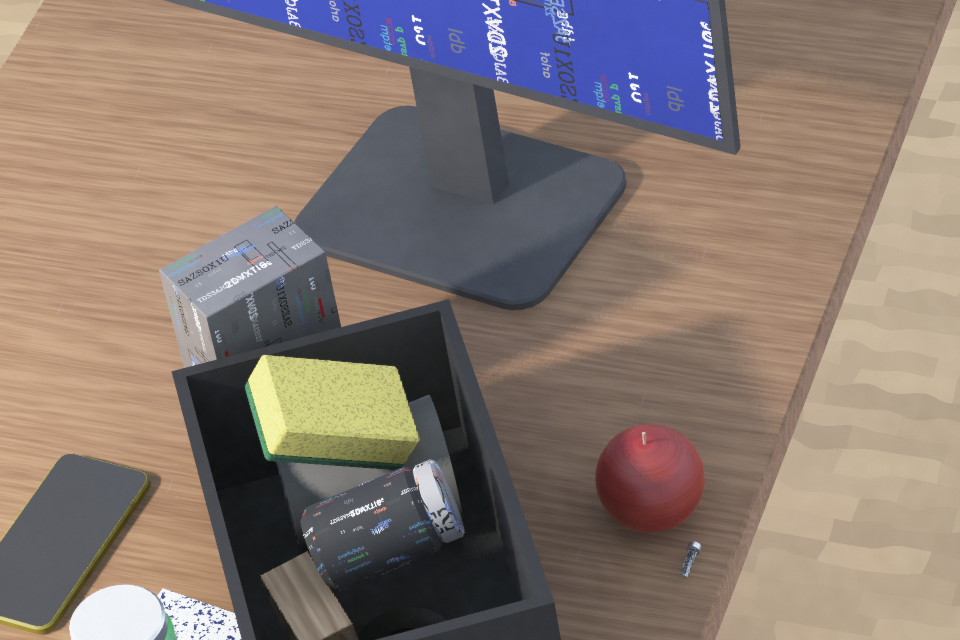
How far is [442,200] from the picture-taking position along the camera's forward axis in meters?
2.894

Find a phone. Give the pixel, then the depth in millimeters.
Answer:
(63, 538), 2691 millimeters

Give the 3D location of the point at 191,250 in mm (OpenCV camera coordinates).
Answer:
(-221, -53, 2904)

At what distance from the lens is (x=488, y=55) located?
9.032 ft

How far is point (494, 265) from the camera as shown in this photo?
283.4 cm

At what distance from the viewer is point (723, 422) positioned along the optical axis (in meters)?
2.701

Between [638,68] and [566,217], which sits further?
[566,217]

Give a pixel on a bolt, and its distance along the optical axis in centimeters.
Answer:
(689, 559), 260.2 centimeters

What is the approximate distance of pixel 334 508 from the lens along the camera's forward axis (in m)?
2.521

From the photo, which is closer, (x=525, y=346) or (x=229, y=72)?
(x=525, y=346)

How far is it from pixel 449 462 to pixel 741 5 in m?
0.603

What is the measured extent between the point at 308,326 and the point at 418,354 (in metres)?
0.081

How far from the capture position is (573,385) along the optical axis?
274.7cm

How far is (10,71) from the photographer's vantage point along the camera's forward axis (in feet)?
10.133

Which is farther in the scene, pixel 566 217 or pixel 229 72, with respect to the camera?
pixel 229 72

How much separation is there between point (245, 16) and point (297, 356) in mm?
341

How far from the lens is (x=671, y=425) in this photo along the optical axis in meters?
2.705

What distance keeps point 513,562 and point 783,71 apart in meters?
0.574

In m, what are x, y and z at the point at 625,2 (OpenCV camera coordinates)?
(0.101, -0.221, 2.641)
